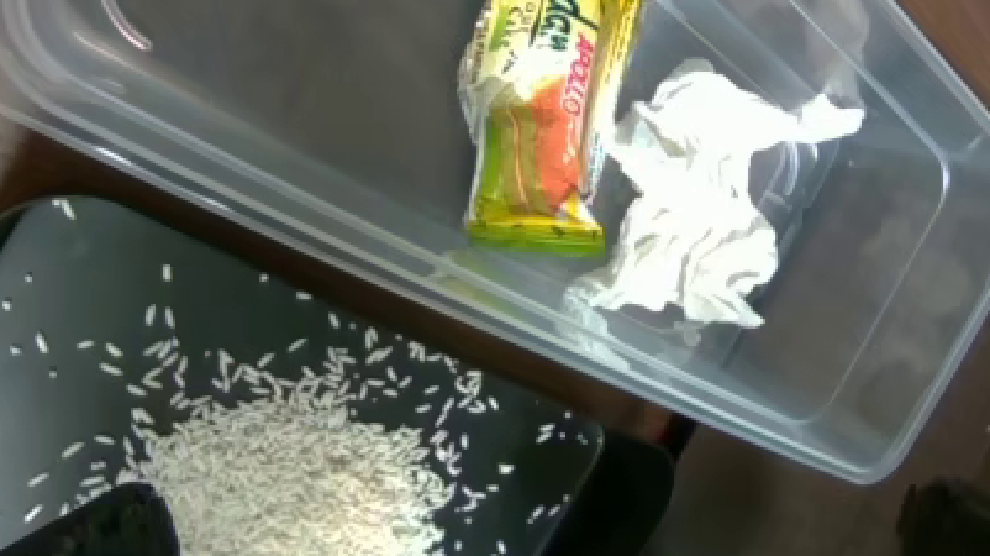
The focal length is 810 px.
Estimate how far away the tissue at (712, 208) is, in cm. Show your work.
True size ≈ 9.7 cm
Edges: (681, 314), (748, 91)
Apparent size = √((748 - 681)² + (314 - 91)²) = 233 px
Depth = focal length × true size / apparent size = 810 × 9.7 / 233 = 33.7 cm
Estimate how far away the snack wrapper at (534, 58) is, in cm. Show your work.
True size ≈ 5.1 cm
Edges: (468, 45), (621, 76)
Apparent size = √((621 - 468)² + (76 - 45)²) = 156 px
Depth = focal length × true size / apparent size = 810 × 5.1 / 156 = 26.5 cm
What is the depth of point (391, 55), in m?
0.270
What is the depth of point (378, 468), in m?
0.311
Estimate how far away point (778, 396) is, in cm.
32.4
